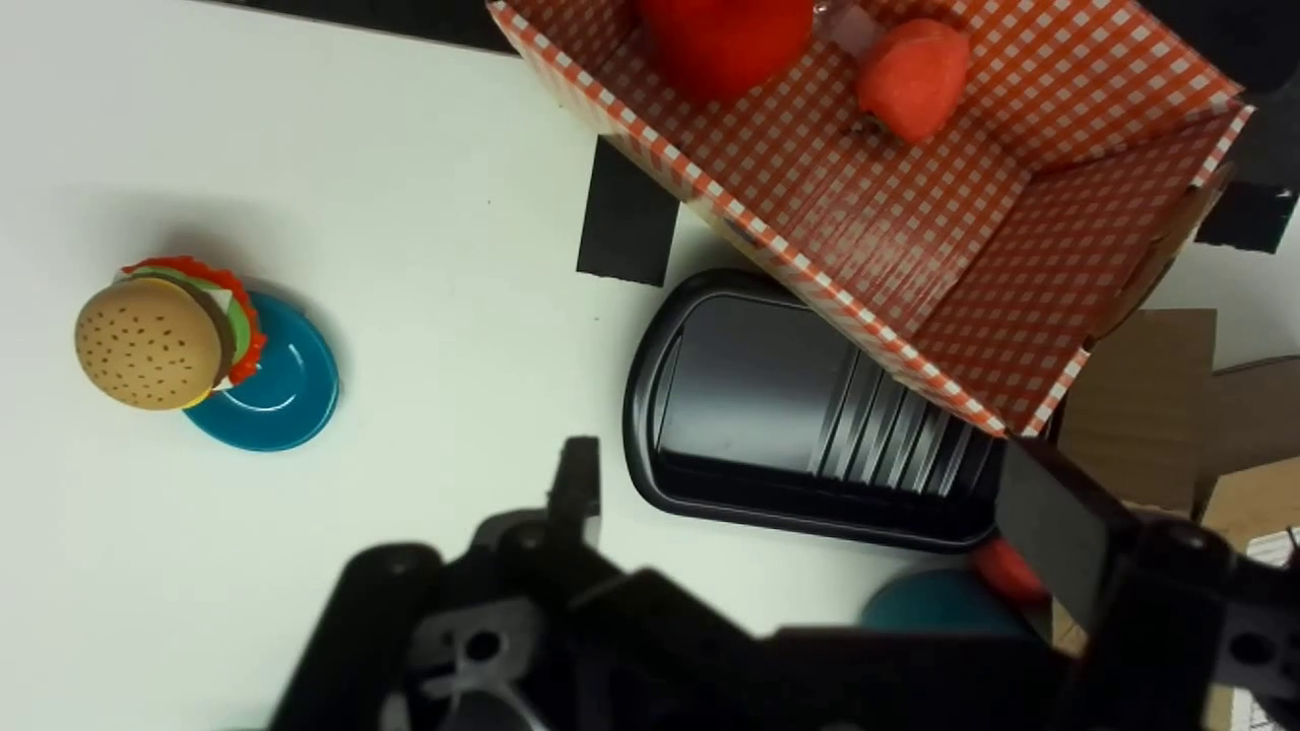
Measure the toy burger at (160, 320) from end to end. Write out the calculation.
Real span ≈ 7.6 cm
Opposite edges: (135, 265), (197, 403)
Span in the image = sqrt((197 - 135)^2 + (403 - 265)^2) = 151 px
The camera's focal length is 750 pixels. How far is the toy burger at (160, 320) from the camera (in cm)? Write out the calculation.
Distance = focal length * real span / span in the image = 750 * 7.6 / 151 = 37.7 cm
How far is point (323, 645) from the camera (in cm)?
9.2
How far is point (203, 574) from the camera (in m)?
0.49
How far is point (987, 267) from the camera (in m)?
0.40
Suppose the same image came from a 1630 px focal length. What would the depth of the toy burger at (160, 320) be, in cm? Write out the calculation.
Distance = focal length * real span / span in the image = 1630 * 7.6 / 151 = 82.0 cm
